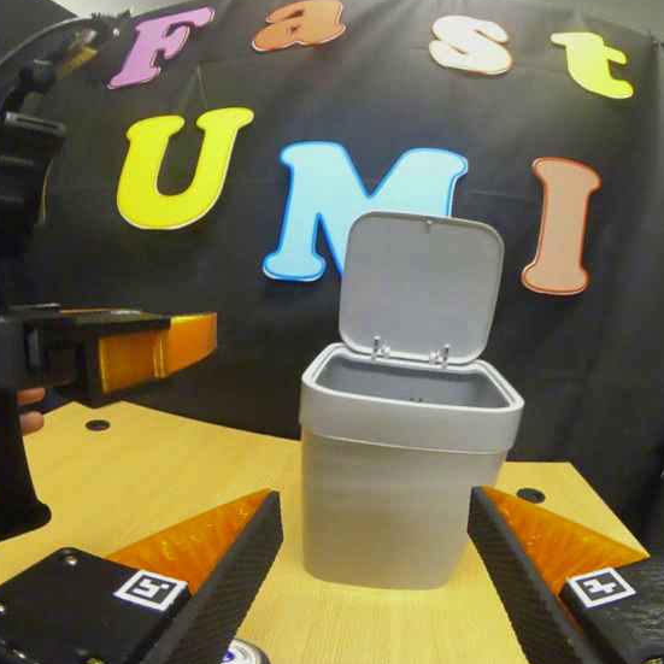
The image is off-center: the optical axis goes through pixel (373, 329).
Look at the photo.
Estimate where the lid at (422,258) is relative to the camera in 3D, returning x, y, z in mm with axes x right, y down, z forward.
(56, -100, 445)
